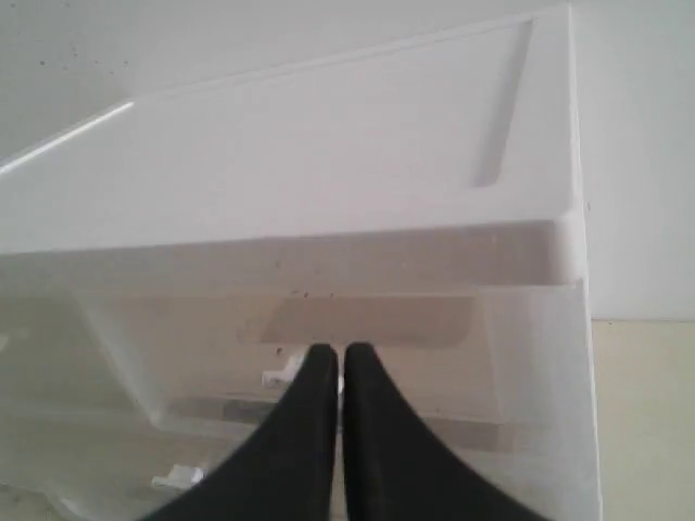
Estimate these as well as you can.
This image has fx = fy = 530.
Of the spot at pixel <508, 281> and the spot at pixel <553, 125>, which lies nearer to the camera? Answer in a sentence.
Of the spot at pixel <508, 281> and the spot at pixel <553, 125>, nearest the camera position is the spot at pixel <508, 281>.

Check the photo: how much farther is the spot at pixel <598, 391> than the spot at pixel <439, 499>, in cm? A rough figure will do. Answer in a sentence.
Measured from the camera, the spot at pixel <598, 391> sits behind the spot at pixel <439, 499> by 29 cm.

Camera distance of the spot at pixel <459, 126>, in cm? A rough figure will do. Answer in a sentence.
Relative to the camera, the spot at pixel <459, 126> sits at a depth of 19 cm.

